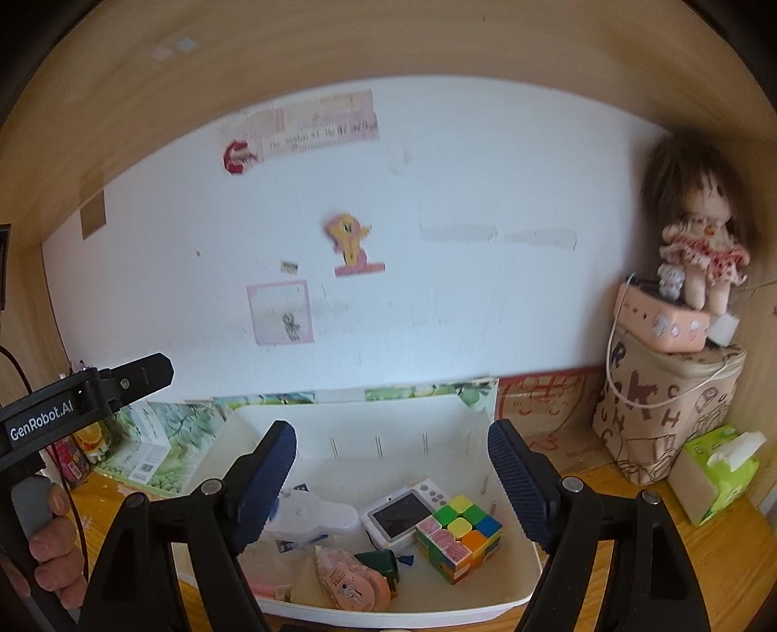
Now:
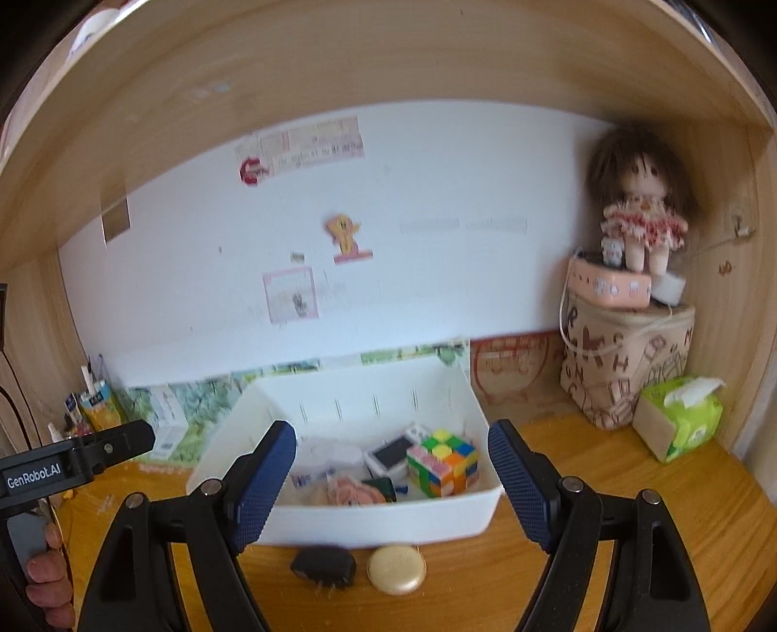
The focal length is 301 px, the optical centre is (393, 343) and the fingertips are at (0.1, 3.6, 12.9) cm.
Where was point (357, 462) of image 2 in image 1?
[353, 528]
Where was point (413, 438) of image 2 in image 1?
[424, 497]
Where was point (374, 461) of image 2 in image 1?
[374, 525]
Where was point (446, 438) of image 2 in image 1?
[465, 508]
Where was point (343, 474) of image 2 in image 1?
[336, 547]
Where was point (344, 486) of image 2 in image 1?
[337, 563]
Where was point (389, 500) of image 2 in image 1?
[391, 585]
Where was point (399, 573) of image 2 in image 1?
out of view
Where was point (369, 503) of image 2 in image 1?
[367, 596]
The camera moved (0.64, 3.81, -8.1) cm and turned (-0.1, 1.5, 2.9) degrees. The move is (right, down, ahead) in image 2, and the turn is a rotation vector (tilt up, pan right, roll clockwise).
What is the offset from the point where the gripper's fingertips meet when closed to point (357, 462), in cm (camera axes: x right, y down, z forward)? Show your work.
Match in image 1: (353, 528)
Lens distortion: too large to triangulate
Estimated depth ≈ 31.2 cm
Right of the camera ≈ -4.0 cm
Down from the camera ≈ 13.1 cm
Offset = (right, down, depth) − fingertips = (-4.0, 13.1, 31.2) − (0.1, 3.6, 12.9) = (-4.1, 9.5, 18.3) cm
Between the fingers? no
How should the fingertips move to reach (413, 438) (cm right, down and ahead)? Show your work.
Match in image 1: (424, 497)
Lens distortion: too large to triangulate
Estimated depth ≈ 36.2 cm
Right of the camera ≈ 2.6 cm
Down from the camera ≈ 11.8 cm
Offset = (right, down, depth) − fingertips = (2.6, 11.8, 36.2) − (0.1, 3.6, 12.9) = (2.5, 8.2, 23.3) cm
Between the fingers? no
